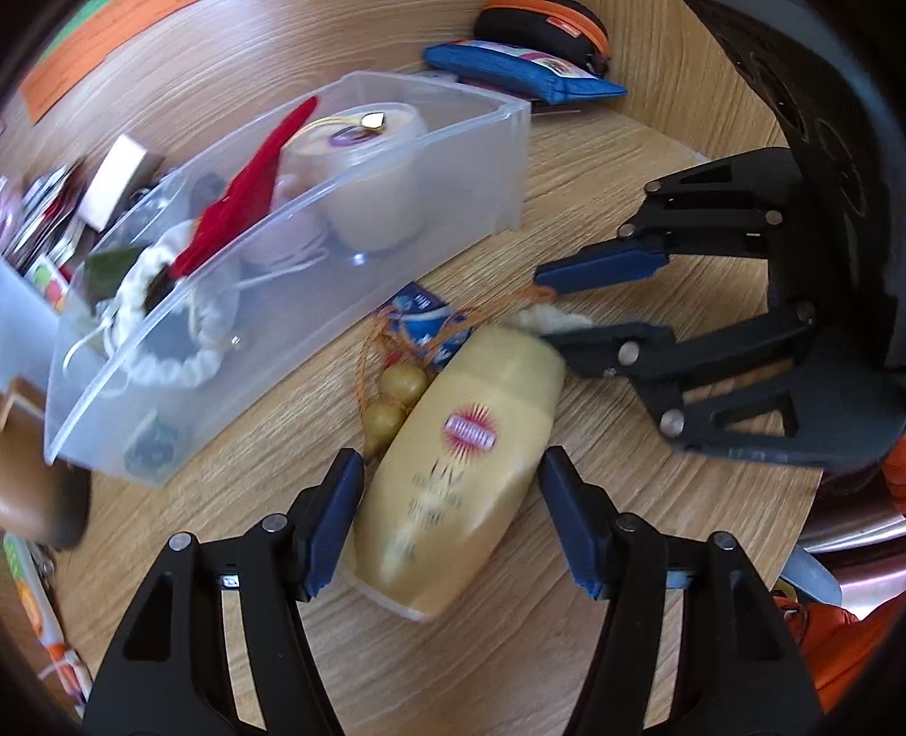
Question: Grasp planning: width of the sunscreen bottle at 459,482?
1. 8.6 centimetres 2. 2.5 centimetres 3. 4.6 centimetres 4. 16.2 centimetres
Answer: 3

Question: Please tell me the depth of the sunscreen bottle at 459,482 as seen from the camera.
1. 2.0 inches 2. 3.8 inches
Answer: 2

